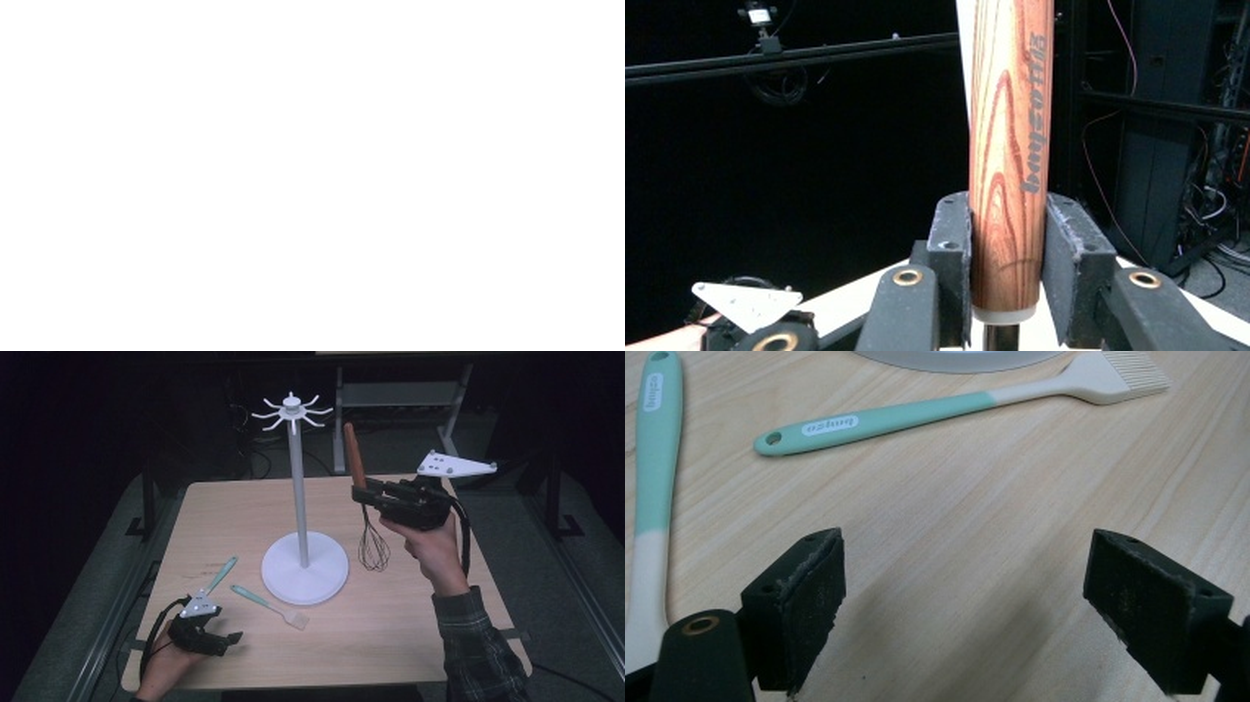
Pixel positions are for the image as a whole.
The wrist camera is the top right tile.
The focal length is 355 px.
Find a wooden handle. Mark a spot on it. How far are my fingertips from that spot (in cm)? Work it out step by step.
Where the fingertips would meet: at (998, 221), depth ≈ 11.2 cm
Wooden handle: at (1010, 152), depth ≈ 8.9 cm
Ahead = object depth - fingertip depth = 8.9 - 11.2 = -2.3 cm
Right of the fingertips ≈ 0.1 cm
Down from the fingertips ≈ -1.9 cm
Straight-line distance = √(ahead² + right² + down²) = √((-2.3)² + 0.1² + (-1.9)²) = 3.0 cm
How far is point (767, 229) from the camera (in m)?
1.051
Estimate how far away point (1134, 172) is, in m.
1.439
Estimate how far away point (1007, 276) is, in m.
0.094
